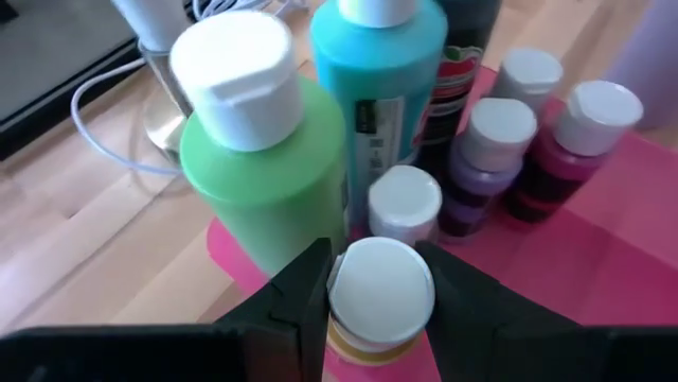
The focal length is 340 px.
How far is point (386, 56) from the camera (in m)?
0.111
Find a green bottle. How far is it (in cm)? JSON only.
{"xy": [271, 174], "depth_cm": 8.8}
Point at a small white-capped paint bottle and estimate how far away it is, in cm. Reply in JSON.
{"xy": [380, 292], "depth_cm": 8.2}
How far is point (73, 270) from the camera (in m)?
0.228
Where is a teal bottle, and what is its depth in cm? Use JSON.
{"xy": [384, 90], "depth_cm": 11.9}
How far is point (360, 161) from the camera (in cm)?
15.2
